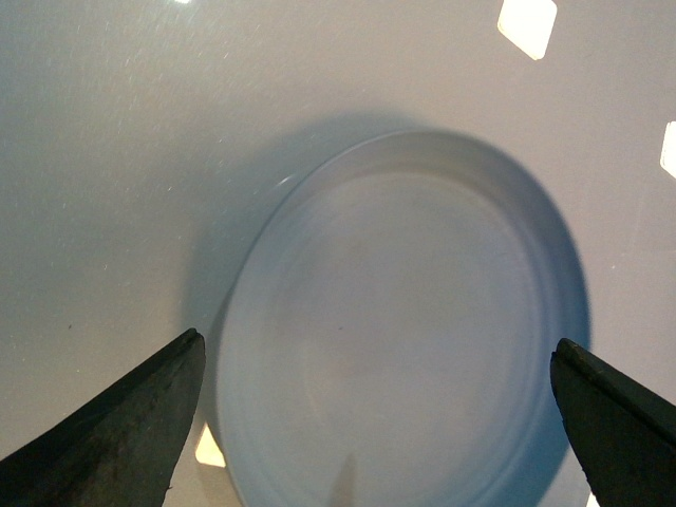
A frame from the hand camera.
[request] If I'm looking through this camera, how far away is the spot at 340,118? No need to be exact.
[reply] 20 centimeters
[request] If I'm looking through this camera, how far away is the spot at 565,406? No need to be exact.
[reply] 9 centimeters
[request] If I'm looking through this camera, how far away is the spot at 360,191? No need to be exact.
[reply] 20 centimeters
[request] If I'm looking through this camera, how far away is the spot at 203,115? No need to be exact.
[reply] 18 centimeters
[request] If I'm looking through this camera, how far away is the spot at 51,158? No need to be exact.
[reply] 16 centimeters
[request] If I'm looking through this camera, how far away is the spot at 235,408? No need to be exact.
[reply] 17 centimeters
